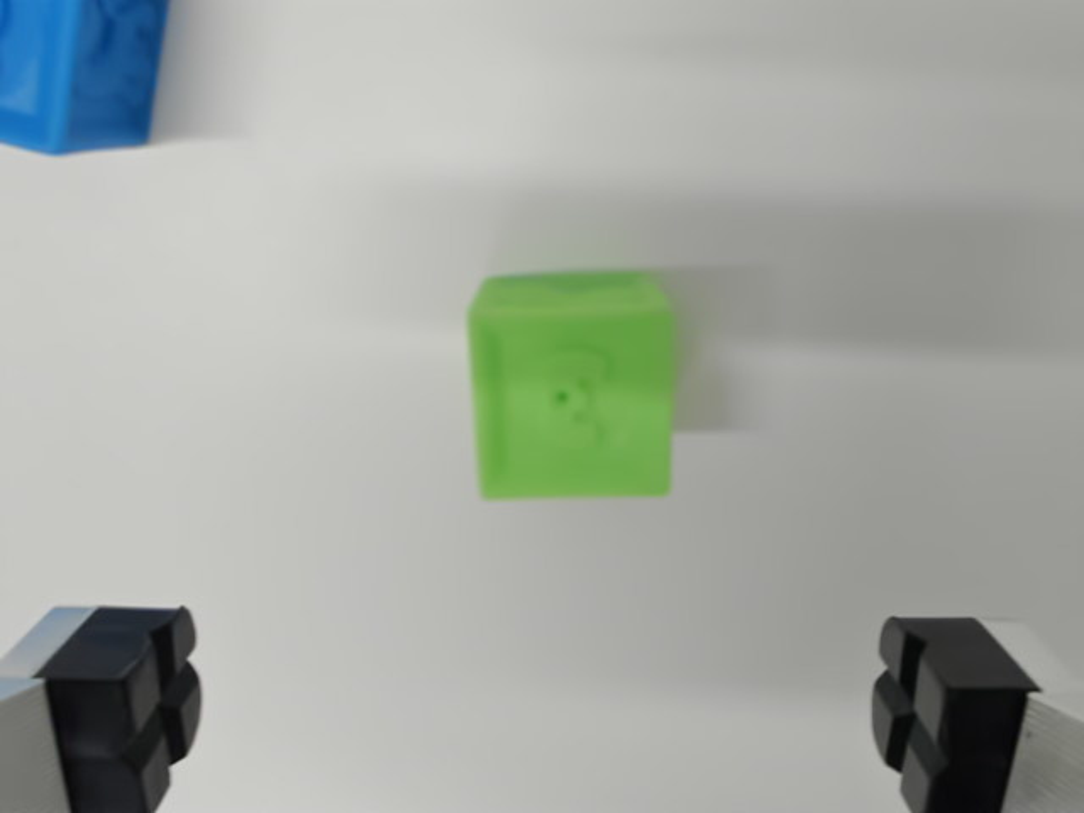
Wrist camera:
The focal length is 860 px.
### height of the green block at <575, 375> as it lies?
0.052 m

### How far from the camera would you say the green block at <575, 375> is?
0.228 m

